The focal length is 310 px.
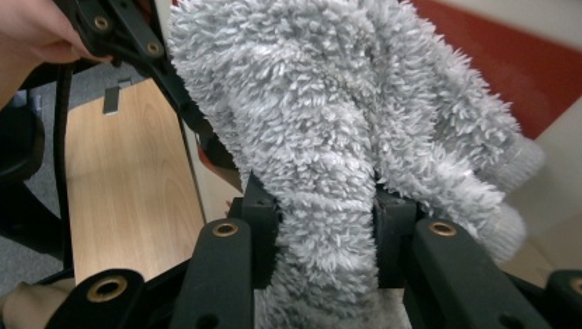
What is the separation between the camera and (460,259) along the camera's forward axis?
6.1cm

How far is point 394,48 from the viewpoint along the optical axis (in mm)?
76

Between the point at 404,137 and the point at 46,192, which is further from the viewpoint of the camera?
the point at 46,192

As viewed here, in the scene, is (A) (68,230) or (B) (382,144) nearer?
(B) (382,144)

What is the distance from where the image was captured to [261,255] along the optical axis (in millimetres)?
80

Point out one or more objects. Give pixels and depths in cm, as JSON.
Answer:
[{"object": "cloth", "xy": [324, 123], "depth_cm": 7.7}]

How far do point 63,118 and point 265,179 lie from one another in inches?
14.00

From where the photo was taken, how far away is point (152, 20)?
0.160 metres

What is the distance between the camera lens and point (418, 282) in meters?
0.070

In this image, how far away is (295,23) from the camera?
0.074 m

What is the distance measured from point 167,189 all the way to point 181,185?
0.018 metres

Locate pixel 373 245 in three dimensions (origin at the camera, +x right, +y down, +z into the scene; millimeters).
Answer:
(22, 21, 79)

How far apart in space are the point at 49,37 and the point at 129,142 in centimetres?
22.6

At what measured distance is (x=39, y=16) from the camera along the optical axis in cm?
17.6

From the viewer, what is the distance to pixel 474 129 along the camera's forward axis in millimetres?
78

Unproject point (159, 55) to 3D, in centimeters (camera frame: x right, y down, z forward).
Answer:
(-6.3, -5.2, 14.5)

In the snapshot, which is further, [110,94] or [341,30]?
[110,94]

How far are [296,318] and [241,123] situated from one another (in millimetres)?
54
